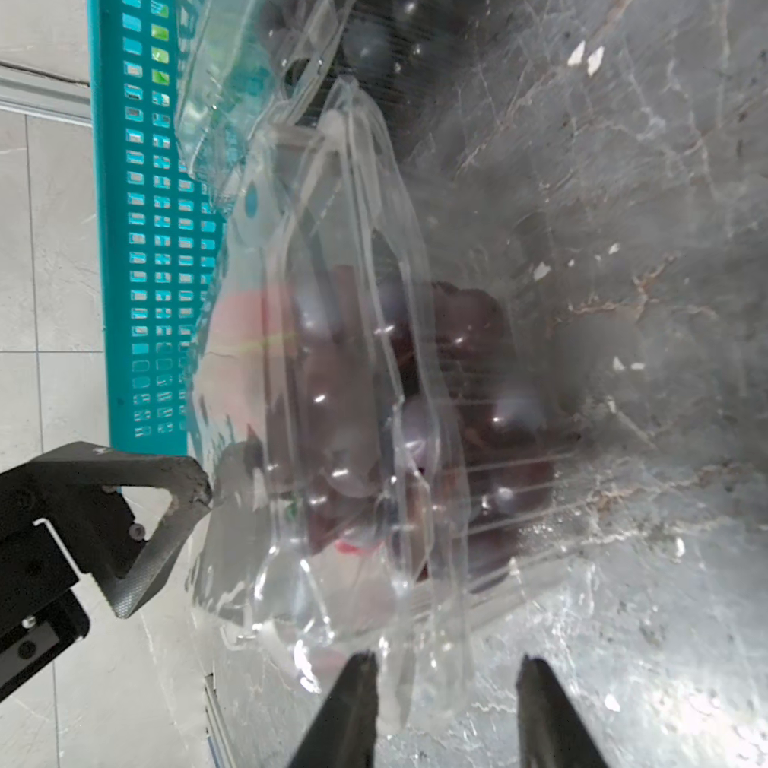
Give me the side offset to the teal basket at (162,230), measured from the fingertips.
=> Maybe 17.7 centimeters left.
Up or down, and how much, to bring the fingers in line with the teal basket at (162,230) in the wrist camera picture?
=> 2.9 centimeters up in the wrist view.
